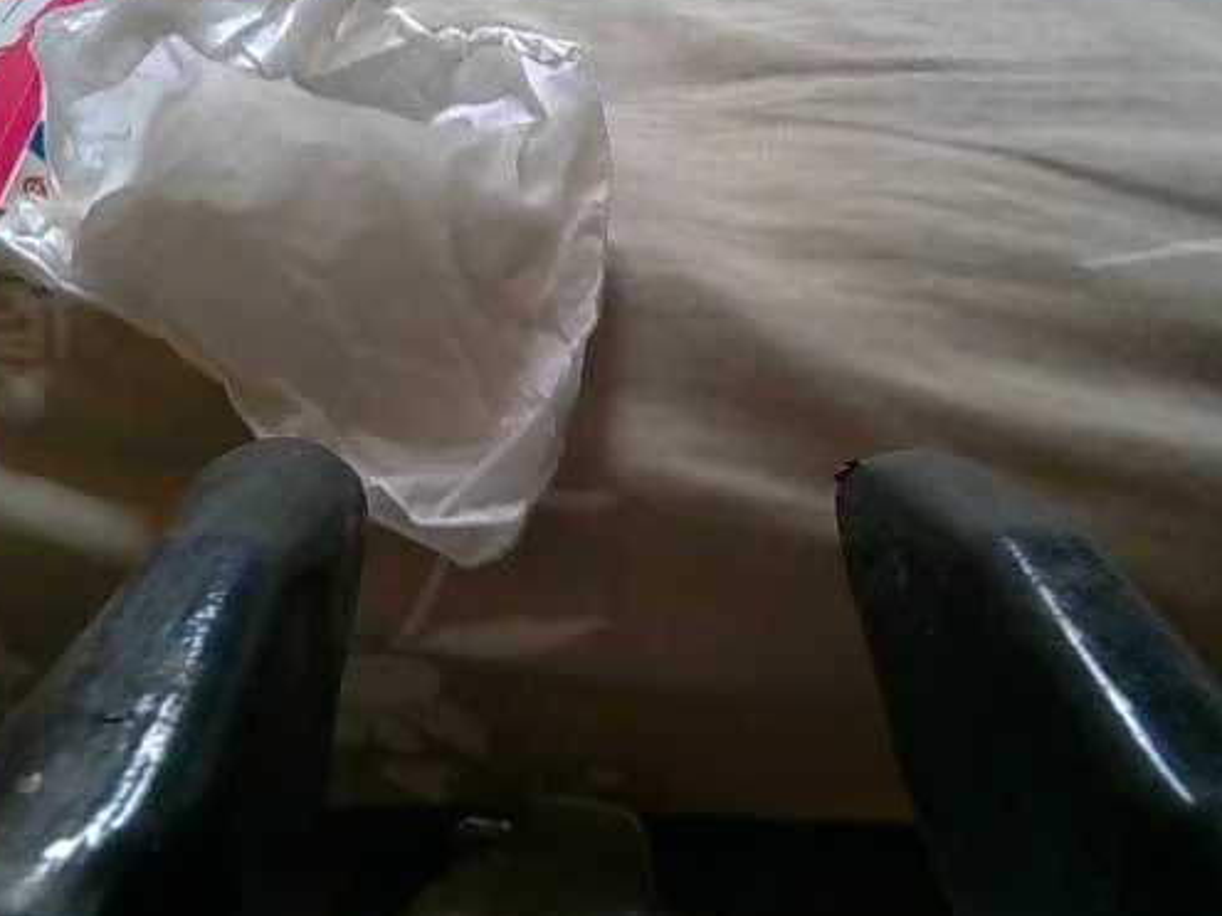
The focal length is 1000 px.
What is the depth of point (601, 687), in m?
0.221
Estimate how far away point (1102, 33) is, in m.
0.223
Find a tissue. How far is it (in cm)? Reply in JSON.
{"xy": [339, 216], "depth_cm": 19.0}
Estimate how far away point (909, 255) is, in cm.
19.7
